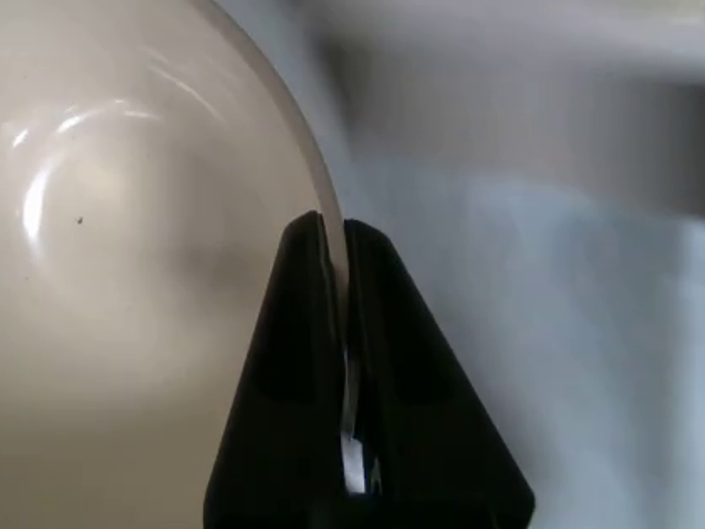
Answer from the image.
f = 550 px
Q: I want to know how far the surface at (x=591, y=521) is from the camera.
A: 68 centimeters
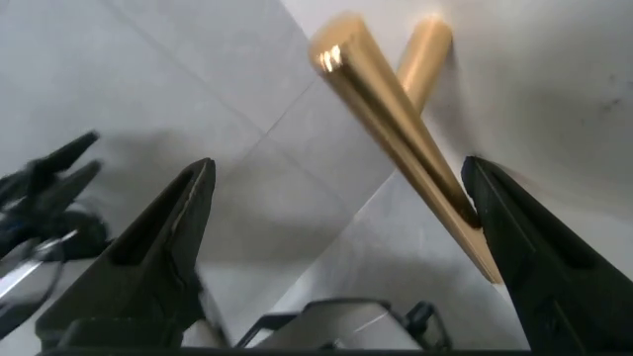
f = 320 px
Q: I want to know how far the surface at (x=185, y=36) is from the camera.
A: 53 centimeters
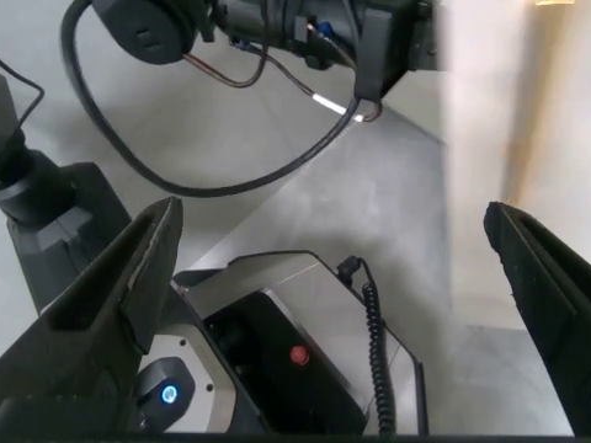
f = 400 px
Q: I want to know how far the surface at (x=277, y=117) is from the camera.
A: 91 centimeters
